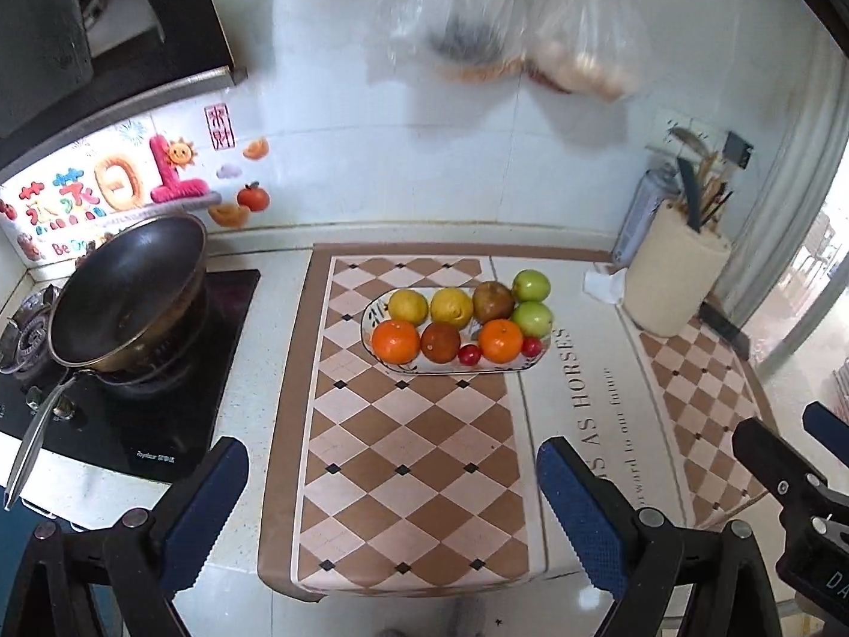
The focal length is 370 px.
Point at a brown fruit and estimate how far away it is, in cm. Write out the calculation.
Pixel: (439, 339)
Edge pixels: (441, 323), (441, 363)
Span in pixels = 363 − 323 = 40 px
Physical span ≈ 5.3 cm
Distance from the camera = focal length × physical span / span in pixels = 370 × 5.3 / 40 = 49.0 cm
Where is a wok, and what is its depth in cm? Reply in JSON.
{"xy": [132, 287], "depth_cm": 52.8}
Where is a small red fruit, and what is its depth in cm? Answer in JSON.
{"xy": [469, 355], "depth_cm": 48.6}
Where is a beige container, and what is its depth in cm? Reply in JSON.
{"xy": [676, 265], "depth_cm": 44.0}
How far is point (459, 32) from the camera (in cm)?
29.8
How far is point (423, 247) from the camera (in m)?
0.674
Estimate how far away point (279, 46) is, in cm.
39.0
